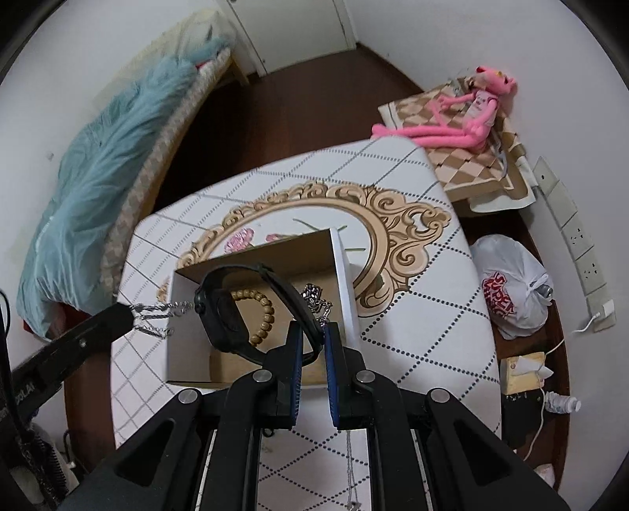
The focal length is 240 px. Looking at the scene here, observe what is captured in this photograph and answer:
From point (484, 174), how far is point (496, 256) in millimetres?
215

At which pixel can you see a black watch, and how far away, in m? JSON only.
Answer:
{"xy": [224, 315], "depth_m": 0.128}

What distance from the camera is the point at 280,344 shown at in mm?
243

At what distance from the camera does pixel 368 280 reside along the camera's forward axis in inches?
9.59

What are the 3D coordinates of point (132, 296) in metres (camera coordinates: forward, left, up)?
(0.352, 0.329, -0.053)

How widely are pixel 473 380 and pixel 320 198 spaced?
0.897ft

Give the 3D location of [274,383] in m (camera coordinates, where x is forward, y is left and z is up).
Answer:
(0.077, 0.013, -0.040)

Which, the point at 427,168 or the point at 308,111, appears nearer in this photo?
the point at 427,168

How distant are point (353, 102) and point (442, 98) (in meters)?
0.71

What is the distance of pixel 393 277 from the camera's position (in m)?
0.24

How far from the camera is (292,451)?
0.634ft

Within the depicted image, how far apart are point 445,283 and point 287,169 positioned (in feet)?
0.88

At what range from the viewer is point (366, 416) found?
6.7 centimetres

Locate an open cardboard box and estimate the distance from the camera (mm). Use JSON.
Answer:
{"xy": [189, 354], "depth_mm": 227}

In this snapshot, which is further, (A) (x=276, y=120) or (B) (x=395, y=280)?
(A) (x=276, y=120)

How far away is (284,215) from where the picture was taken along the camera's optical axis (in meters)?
0.31

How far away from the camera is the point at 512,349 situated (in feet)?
1.57

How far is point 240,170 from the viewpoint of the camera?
1.12 metres

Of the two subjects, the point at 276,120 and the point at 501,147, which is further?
the point at 276,120
